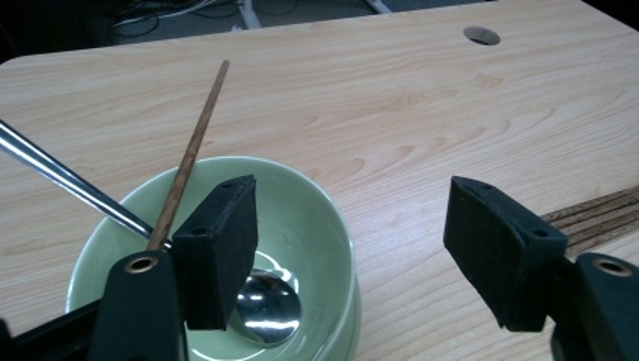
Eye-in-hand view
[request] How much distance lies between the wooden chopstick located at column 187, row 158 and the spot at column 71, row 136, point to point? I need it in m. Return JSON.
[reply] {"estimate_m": 0.175}
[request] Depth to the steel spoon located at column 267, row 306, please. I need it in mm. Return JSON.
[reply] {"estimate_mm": 174}
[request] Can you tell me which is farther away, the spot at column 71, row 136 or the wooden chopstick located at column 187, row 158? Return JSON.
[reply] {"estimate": "spot at column 71, row 136"}
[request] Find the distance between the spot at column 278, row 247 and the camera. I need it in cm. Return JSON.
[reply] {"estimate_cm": 20.2}
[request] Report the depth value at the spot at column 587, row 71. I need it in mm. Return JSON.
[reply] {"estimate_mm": 401}
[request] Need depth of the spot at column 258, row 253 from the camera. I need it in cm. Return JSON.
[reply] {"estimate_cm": 20.4}
